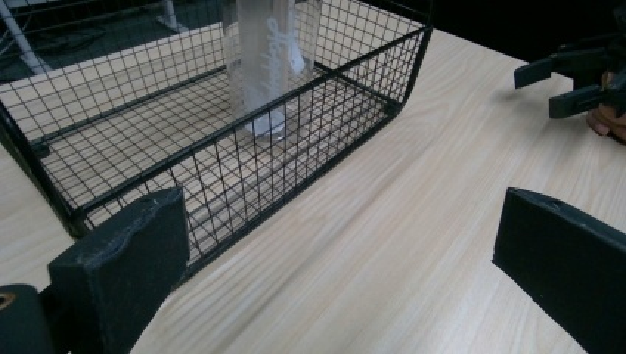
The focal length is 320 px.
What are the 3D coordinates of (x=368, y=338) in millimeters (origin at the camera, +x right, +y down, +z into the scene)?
(35, 102, 201)

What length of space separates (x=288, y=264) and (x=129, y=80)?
290mm

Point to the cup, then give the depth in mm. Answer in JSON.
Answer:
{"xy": [269, 67], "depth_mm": 240}

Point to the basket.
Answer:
(185, 183)

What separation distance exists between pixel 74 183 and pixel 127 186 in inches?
6.98

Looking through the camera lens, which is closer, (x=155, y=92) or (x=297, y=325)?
(x=297, y=325)

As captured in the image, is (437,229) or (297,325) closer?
(297,325)

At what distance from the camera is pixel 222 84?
1.273ft

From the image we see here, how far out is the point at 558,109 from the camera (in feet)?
1.031

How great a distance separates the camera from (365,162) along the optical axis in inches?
12.31

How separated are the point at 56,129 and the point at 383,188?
1.047ft

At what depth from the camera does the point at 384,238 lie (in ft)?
0.834

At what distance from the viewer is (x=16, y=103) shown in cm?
31.5

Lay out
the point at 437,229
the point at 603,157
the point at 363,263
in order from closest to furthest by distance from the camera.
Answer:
the point at 363,263 < the point at 437,229 < the point at 603,157

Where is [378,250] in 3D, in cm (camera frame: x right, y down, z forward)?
(5.0, 5.6, 24.7)

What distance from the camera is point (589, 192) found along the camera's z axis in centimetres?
30.7

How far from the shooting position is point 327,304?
215mm

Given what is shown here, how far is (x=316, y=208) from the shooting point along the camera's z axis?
10.64 inches

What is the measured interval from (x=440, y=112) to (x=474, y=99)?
0.064 meters
